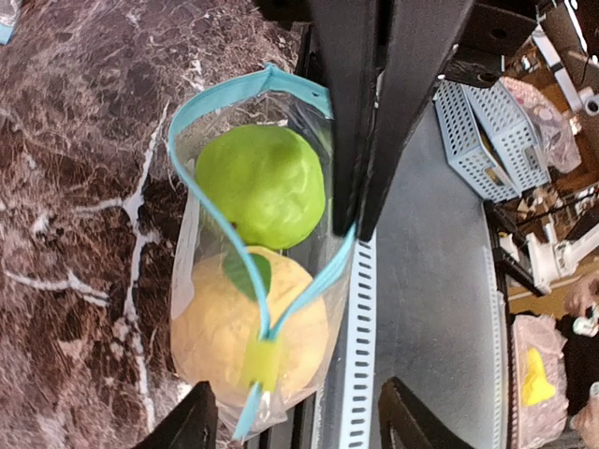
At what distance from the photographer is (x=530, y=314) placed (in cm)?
58.3

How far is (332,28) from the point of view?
70 millimetres

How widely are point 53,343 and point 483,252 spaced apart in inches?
25.09

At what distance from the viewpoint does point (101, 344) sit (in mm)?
161

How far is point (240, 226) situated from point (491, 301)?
0.541 metres

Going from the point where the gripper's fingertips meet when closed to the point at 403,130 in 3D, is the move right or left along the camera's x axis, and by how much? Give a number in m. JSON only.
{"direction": "right", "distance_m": 0.026}

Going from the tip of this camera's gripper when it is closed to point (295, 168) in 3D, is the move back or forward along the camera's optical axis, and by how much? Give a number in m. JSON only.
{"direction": "forward", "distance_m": 0.051}

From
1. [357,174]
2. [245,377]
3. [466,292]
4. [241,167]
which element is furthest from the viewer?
[466,292]

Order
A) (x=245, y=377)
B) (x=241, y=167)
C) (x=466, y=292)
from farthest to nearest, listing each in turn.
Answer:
(x=466, y=292) → (x=241, y=167) → (x=245, y=377)

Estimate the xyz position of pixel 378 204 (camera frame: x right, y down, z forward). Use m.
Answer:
(0.024, -0.006, 0.085)

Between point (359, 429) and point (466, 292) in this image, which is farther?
point (466, 292)

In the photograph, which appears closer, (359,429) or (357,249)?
(359,429)

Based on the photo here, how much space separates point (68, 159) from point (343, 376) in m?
0.276

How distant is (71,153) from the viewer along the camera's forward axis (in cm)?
18.5

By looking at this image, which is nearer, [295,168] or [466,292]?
[295,168]

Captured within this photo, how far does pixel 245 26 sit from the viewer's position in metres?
0.345

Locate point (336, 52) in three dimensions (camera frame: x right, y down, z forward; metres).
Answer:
(0.011, -0.043, 0.072)

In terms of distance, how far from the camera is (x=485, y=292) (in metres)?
0.487

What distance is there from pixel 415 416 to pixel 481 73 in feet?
0.408

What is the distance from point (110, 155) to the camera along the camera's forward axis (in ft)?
0.665

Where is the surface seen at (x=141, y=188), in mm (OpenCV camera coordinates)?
(-106, -27, 210)

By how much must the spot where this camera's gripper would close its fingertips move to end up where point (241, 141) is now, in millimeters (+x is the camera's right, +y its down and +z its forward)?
(-26, -94, 55)

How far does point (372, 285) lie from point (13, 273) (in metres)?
0.303

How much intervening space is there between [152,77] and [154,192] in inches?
4.43

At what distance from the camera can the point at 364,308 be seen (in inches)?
11.66

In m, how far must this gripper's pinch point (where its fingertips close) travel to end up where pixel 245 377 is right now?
0.025

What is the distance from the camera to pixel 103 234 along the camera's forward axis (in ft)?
0.605
